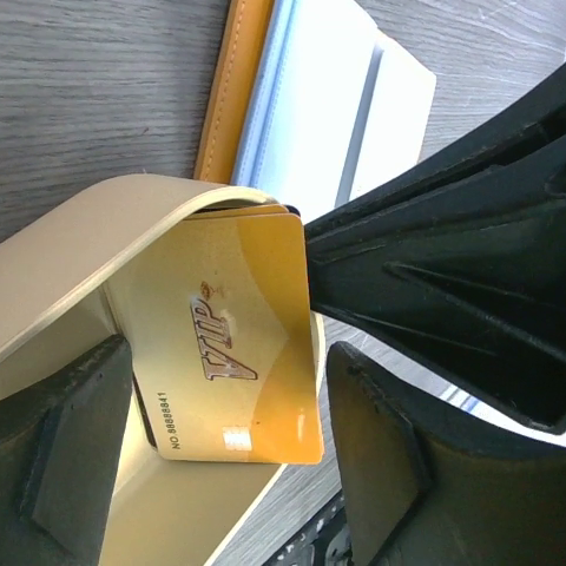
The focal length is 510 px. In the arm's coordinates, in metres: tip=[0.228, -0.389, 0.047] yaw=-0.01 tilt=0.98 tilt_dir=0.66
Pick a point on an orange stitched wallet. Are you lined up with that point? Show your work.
Orange stitched wallet: at (243, 41)
Going straight down, the gripper lands at: (226, 347)
Gap right in the image ≈ 0.033 m
Gap up in the image ≈ 0.086 m
Image right, in the arm's axes = (cos(yaw), sin(yaw)) = (cos(-0.01), sin(-0.01)) = (1.000, -0.010)
Image up, in the arm's axes = (-sin(yaw), cos(yaw)) = (0.010, 1.000)
Move = gap right · image right + gap up · image up = 0.033 · (1.000, -0.010) + 0.086 · (0.010, 1.000) = (0.034, 0.086) m
New position = tip + move = (0.228, -0.389) + (0.034, 0.086) = (0.262, -0.303) m
Distance to move = √(0.034² + 0.086²) = 0.092 m
Lined up (within 0.02 m)? 0.092 ≥ 0.02, so no
